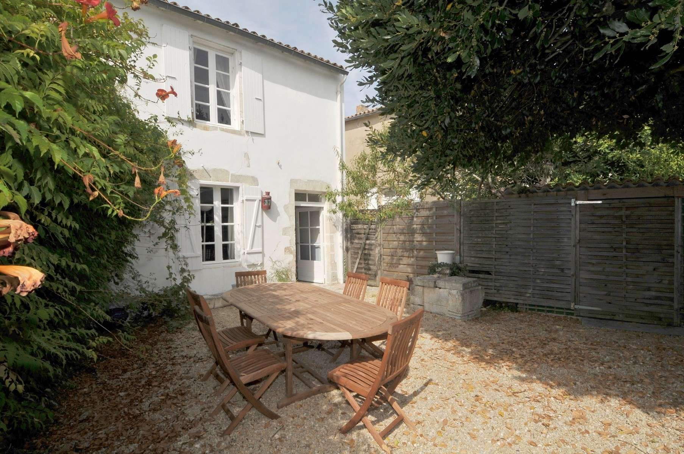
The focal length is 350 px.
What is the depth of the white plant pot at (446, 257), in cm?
660.9
